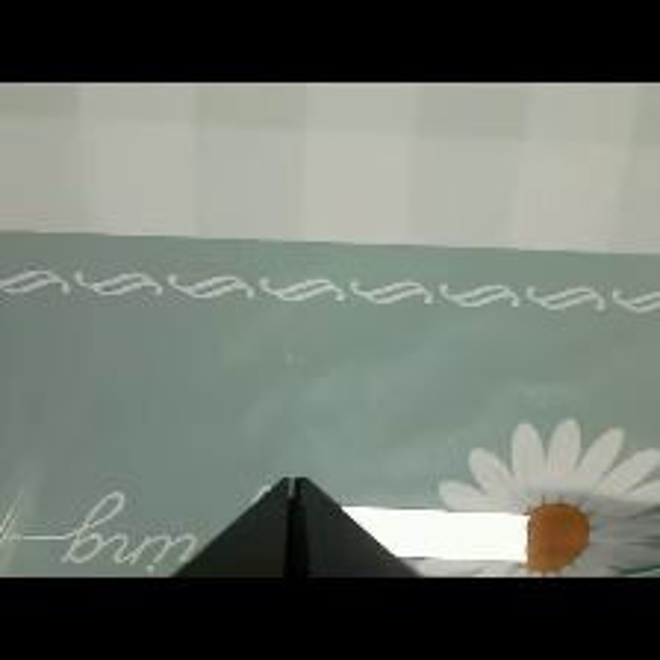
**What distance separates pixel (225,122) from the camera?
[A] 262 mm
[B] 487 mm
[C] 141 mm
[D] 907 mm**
[A] 262 mm

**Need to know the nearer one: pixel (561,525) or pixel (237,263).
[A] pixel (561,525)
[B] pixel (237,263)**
[B] pixel (237,263)

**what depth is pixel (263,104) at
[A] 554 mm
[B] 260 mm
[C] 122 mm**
[B] 260 mm

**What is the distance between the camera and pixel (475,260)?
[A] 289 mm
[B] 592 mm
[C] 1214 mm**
[A] 289 mm

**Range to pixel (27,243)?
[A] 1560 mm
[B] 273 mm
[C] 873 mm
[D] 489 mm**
[B] 273 mm

